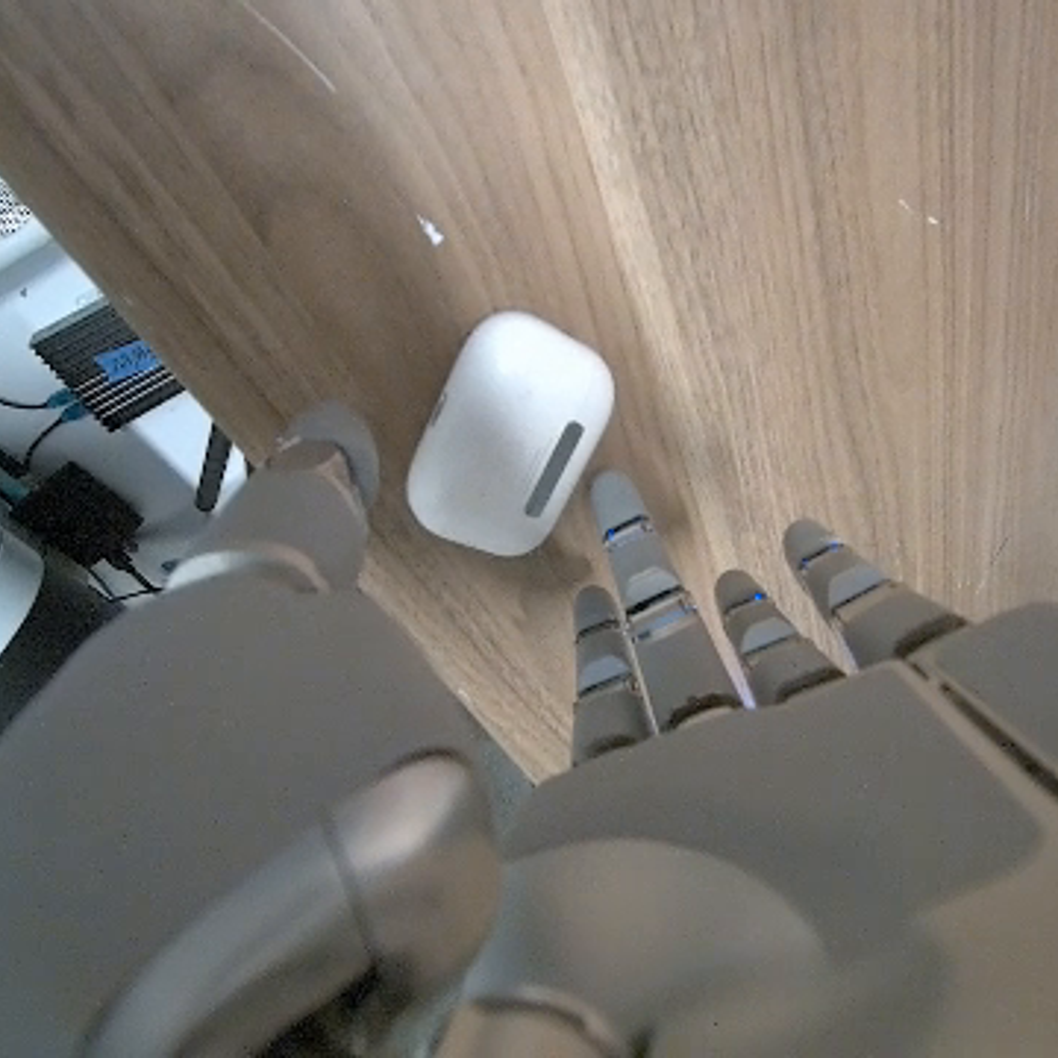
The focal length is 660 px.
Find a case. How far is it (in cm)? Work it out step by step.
Pixel: (509, 433)
Opposite edges: (463, 545), (559, 330)
Size in pixels = √((559 − 463)² + (545 − 330)²) = 235 px
Physical size ≈ 5.7 cm
Distance = focal length × physical size ÷ size in pixels = 660 × 5.7 ÷ 235 = 16.0 cm
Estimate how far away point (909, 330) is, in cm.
25.1
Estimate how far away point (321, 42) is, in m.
0.128
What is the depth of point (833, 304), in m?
0.225
